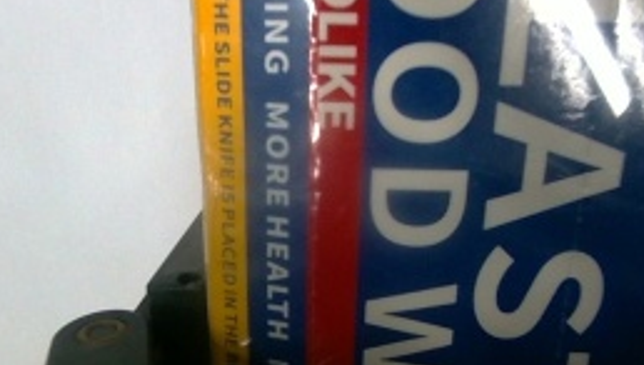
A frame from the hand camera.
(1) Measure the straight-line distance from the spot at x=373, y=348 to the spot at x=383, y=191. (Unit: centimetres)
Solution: 2.0
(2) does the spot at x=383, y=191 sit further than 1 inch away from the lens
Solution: yes
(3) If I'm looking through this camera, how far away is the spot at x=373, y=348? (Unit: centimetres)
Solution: 6.5
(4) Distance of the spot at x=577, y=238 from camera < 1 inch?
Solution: no
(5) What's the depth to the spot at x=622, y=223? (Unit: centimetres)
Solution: 5.9
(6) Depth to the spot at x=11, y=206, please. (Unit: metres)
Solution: 0.165
